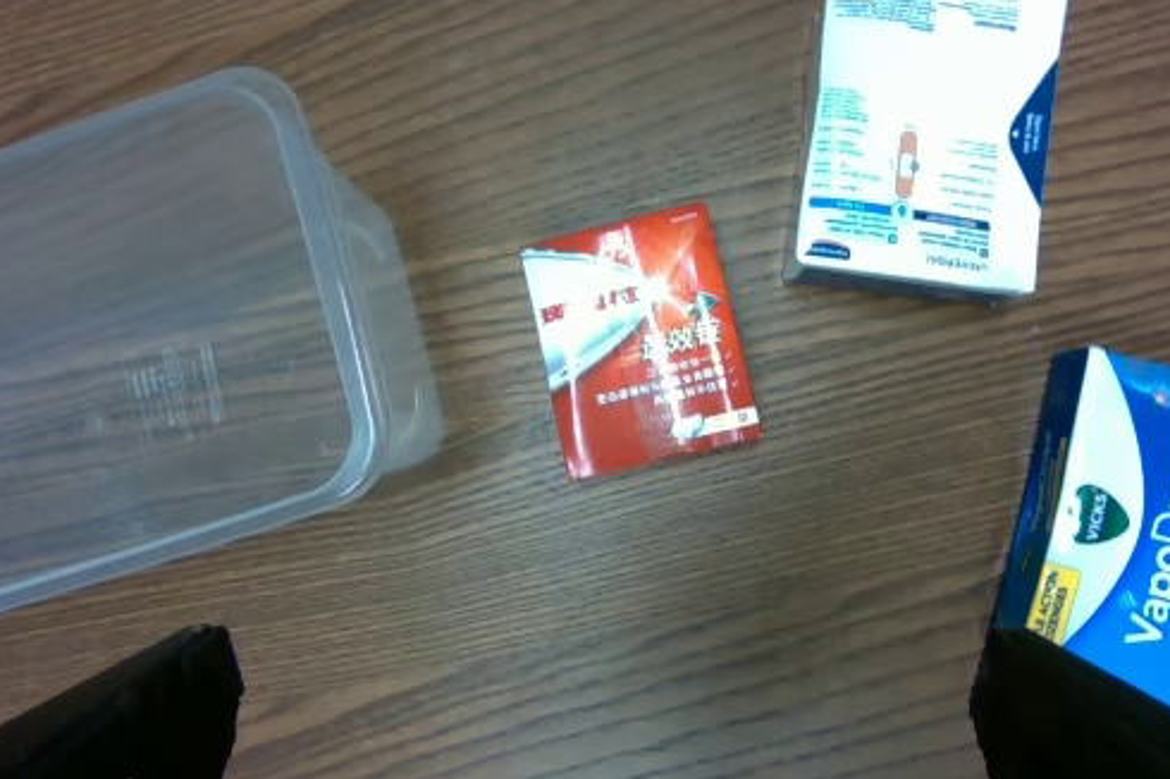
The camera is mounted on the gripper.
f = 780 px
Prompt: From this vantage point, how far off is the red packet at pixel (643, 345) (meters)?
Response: Looks like 0.275 meters.

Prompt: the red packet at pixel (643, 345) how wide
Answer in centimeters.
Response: Just about 6.8 centimeters.

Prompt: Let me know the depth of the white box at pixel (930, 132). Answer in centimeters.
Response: 26.2 centimeters, roughly.

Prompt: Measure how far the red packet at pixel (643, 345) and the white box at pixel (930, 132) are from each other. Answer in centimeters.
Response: Estimated: 12.1 centimeters.

